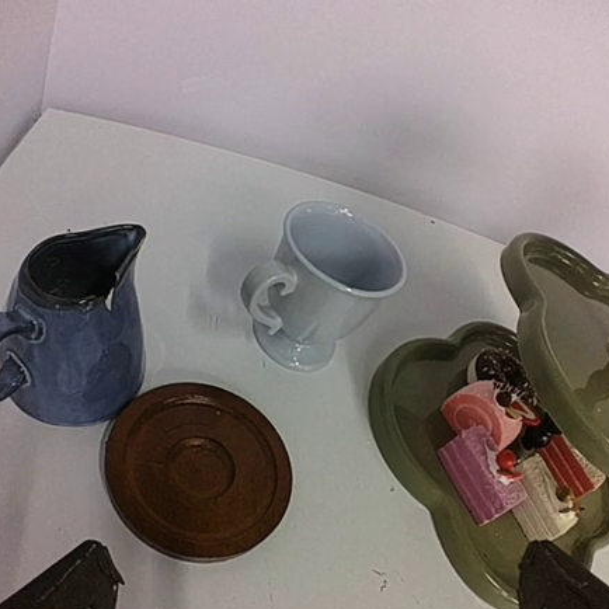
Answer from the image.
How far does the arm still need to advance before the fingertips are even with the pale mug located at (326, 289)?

19.9 centimetres along the approach axis.

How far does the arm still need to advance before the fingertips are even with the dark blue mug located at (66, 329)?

12.4 centimetres along the approach axis.

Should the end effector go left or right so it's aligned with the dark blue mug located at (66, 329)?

left

